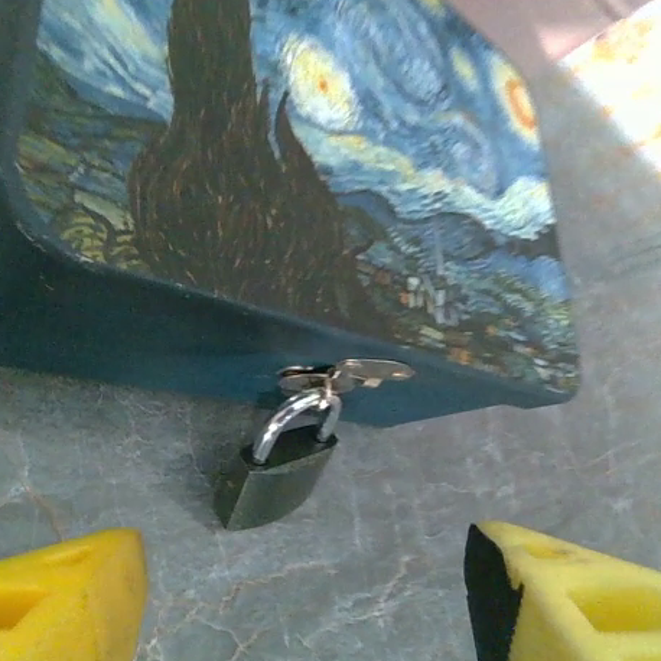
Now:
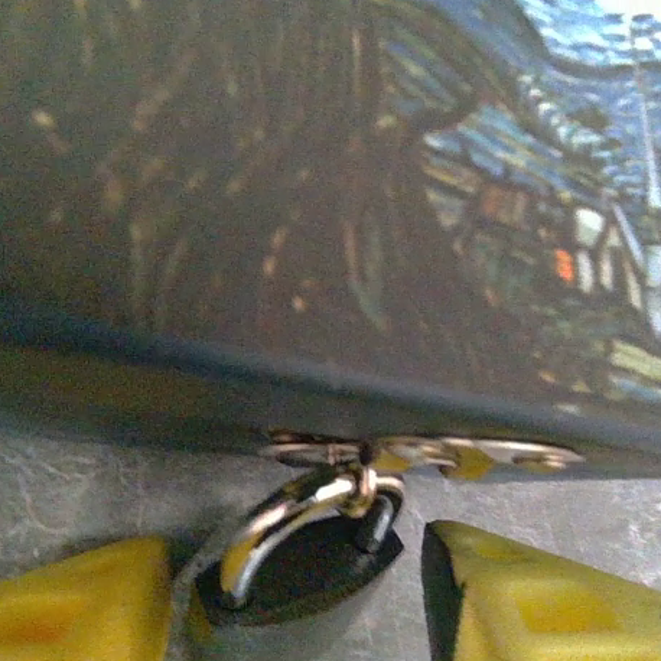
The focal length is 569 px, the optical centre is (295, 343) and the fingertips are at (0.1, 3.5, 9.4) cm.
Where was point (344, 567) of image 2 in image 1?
[309, 447]
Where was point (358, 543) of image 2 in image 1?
[316, 437]
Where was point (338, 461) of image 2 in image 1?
[314, 383]
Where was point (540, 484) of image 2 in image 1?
[411, 425]
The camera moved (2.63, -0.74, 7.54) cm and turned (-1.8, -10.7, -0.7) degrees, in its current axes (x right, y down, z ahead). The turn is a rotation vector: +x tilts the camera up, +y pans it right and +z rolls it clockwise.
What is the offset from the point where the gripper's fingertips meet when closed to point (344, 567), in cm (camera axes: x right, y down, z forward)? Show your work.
In image 1: (309, 447)
Lens distortion: small
Without the rotation = (309, 447) rotated by (1.8, 10.7, 0.7) degrees = (416, 431)
Shift in y = 431 - 567 = -136 px
Pixels from centre = 431 - 343 = 88 px
Depth = (focal length × move down - pixels from centre × move ahead) / shift = (569 × (-0.74) - 88 × 7.54) / (-136) = (-421.06 - 663.52) / (-136) = -1084.58 / (-136) = 8.0 cm
Right of the camera = (x - centre x) × depth / focal length = (344 - 295) × 8.0 / 569 = 0.7 cm
Down from the camera = (y - centre y) × depth / focal length = (567 - 343) × 8.0 / 569 = 3.1 cm
From the fingertips = (right, down, depth) - fingertips = (0.7, 3.1, 8.0) - (0.1, 3.5, 9.4) = (0.6, -0.4, -1.4) cm
Between the fingers? yes
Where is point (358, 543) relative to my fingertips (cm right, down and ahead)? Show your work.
In image 1: (316, 437)
Lens distortion: small
Without the rotation = (316, 437) rotated by (1.8, 10.7, 0.7) degrees = (423, 422)
Shift in y = 422 - 543 = -121 px
Pixels from centre = 422 - 343 = 79 px
Depth = (focal length × move down - pixels from centre × move ahead) / shift = (569 × (-0.74) - 79 × 7.54) / (-121) = (-421.06 - 595.66) / (-121) = -1016.72 / (-121) = 8.4 cm
Right of the camera = (x - centre x) × depth / focal length = (358 - 295) × 8.4 / 569 = 0.9 cm
Down from the camera = (y - centre y) × depth / focal length = (543 - 343) × 8.4 / 569 = 3.0 cm
From the fingertips = (right, down, depth) - fingertips = (0.9, 3.0, 8.4) - (0.1, 3.5, 9.4) = (0.8, -0.5, -1.0) cm
Between the fingers? yes
